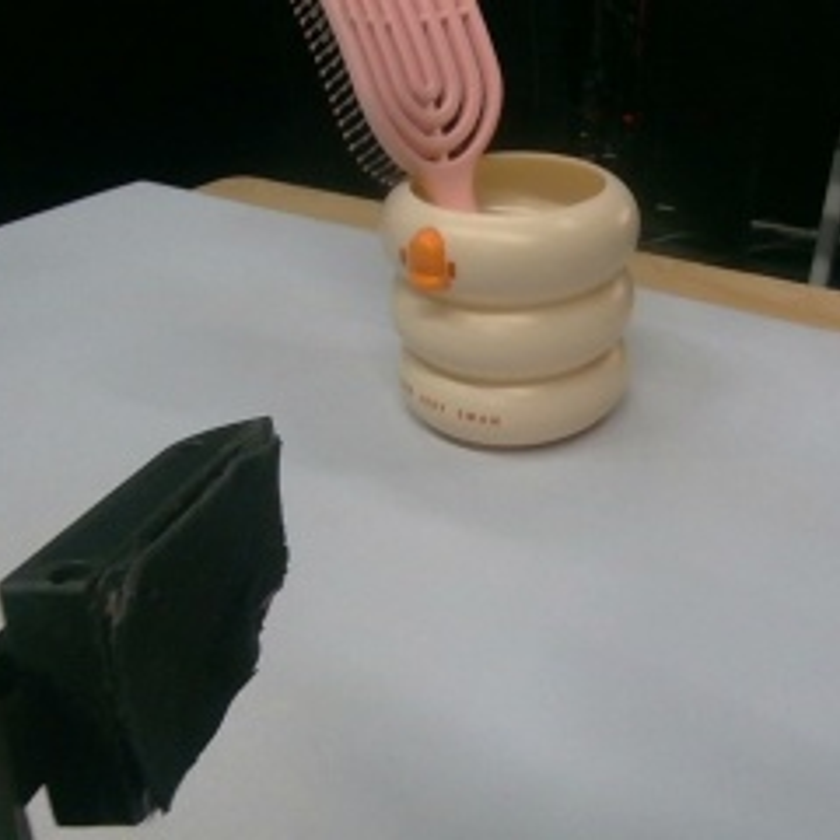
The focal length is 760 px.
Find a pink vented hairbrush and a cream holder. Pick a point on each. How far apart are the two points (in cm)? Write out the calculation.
Pink vented hairbrush: at (404, 50), depth ~ 28.2 cm
Cream holder: at (512, 299), depth ~ 27.6 cm
Difference across the image ~ 10.2 cm
Depth difference = 28.2 - 27.6 = 0.6 cm
Straight-line distance = sqrt(difference across the image**2 + depth difference**2) = sqrt(10.2**2 + 0.6**2) = 10.2 cm
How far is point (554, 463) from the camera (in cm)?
31.0
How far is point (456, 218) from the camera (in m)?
0.269
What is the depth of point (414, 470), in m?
0.307
